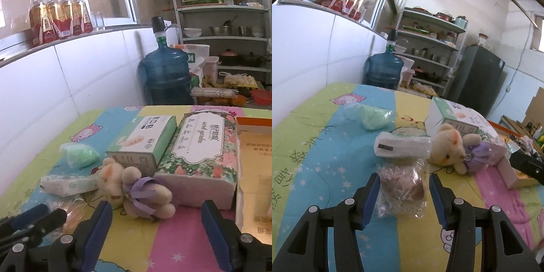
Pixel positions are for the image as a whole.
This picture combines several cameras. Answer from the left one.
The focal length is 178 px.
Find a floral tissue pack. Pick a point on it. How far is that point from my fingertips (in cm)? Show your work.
Where the fingertips would meet: at (159, 206), depth ≈ 12.9 cm
Floral tissue pack: at (200, 157), depth ≈ 17.9 cm
Ahead = object depth - fingertip depth = 17.9 - 12.9 = 5.0 cm
Right of the fingertips ≈ 4.3 cm
Down from the fingertips ≈ -3.6 cm
Distance = √(ahead² + right² + down²) = √(5.0² + 4.3² + (-3.6)²) = 7.5 cm
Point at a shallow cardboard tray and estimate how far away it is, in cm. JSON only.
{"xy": [255, 140], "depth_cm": 26.6}
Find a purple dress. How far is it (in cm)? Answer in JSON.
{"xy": [137, 192], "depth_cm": 17.2}
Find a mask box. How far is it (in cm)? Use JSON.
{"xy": [142, 140], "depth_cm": 20.8}
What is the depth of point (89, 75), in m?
0.574
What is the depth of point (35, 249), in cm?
6.1
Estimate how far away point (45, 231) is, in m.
0.144
